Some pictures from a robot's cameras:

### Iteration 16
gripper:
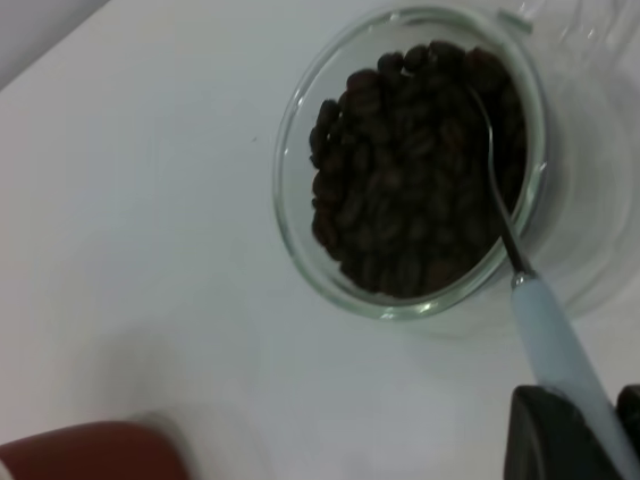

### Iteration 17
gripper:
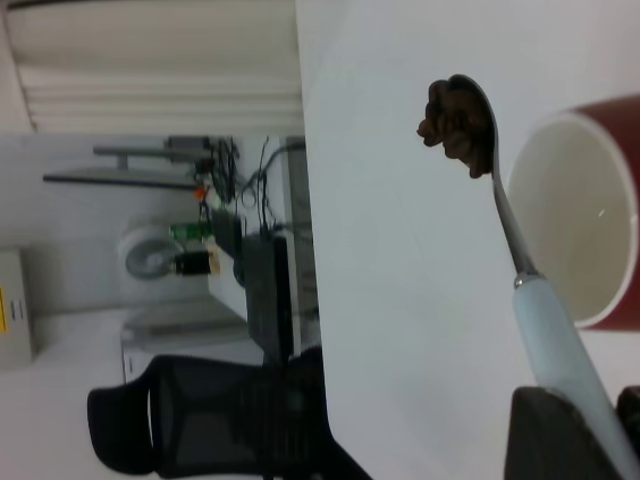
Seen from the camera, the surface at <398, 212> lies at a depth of 611 mm.
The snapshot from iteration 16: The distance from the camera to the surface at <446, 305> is 178 mm.
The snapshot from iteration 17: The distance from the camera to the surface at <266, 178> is 1452 mm.
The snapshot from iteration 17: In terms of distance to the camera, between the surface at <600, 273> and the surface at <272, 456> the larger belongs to the surface at <272, 456>.
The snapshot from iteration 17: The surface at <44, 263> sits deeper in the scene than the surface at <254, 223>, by 982 mm.
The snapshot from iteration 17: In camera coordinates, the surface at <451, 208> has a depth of 516 mm.
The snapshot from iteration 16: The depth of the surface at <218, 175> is 353 mm.
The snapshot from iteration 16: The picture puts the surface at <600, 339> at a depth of 225 mm.
